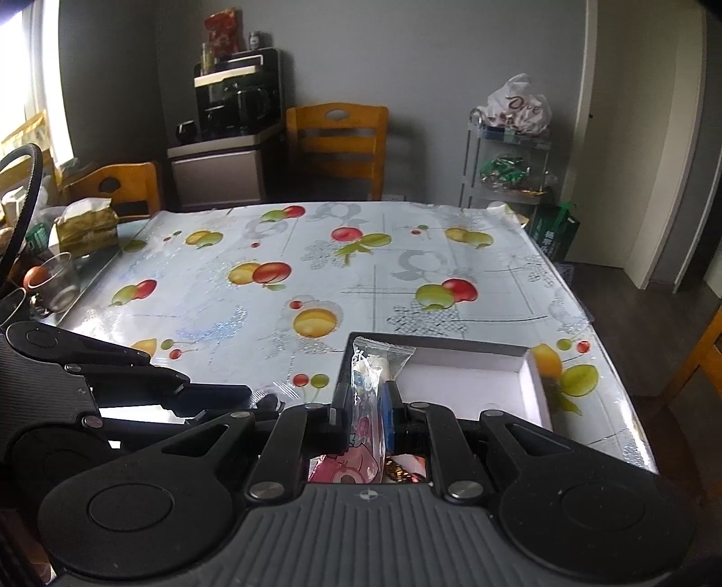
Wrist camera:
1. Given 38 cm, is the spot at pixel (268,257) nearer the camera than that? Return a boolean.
False
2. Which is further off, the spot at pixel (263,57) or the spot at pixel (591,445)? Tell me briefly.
That's the spot at pixel (263,57).
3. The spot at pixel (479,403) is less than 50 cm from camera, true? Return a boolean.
True
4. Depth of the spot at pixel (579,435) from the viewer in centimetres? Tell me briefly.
27.8 cm.
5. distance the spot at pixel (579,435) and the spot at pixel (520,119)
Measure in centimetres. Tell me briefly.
I'd say 121.0 cm.
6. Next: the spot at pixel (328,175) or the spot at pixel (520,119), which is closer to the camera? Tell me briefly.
The spot at pixel (520,119) is closest.
